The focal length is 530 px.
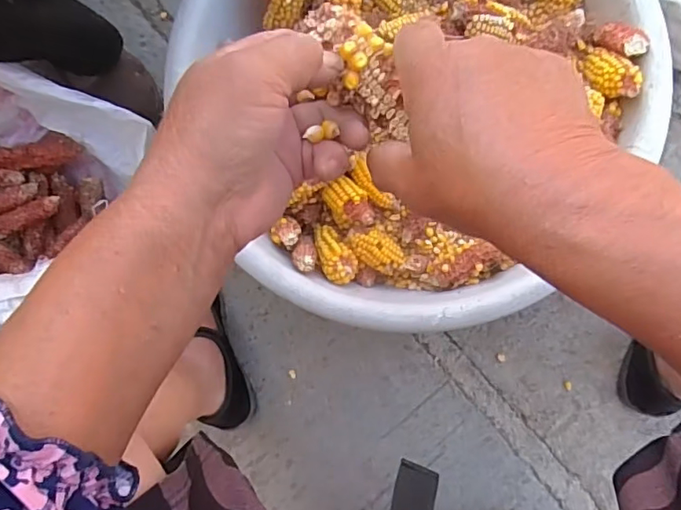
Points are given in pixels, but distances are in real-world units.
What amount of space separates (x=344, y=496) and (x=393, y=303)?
0.295 metres

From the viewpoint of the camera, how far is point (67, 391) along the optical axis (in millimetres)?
191

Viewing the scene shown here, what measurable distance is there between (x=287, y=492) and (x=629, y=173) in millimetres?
607

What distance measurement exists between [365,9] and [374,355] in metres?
0.409

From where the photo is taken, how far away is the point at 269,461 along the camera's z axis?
0.679m

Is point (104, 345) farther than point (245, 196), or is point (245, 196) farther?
point (245, 196)

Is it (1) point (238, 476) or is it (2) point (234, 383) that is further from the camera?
(2) point (234, 383)

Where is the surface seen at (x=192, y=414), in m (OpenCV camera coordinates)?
(-0.148, 0.160, 0.529)

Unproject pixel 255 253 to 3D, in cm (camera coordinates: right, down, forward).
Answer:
(-8.5, -0.2, 52.8)

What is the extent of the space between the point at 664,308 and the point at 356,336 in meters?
0.512

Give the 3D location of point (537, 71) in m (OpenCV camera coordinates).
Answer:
(0.080, -0.074, 0.216)

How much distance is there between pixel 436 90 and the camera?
0.216m

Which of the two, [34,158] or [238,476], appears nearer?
[238,476]

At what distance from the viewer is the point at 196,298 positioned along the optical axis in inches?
8.84

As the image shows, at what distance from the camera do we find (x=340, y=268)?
1.776 ft

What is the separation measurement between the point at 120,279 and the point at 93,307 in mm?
14

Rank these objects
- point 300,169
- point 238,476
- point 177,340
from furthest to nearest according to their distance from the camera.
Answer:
point 238,476, point 300,169, point 177,340

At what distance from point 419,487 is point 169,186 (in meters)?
0.302

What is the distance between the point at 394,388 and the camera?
666mm

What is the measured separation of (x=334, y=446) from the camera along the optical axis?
0.672 meters

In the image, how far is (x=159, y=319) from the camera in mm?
212

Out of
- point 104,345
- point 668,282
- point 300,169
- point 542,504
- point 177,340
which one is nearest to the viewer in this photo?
point 668,282

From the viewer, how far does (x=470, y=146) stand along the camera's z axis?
0.669 feet
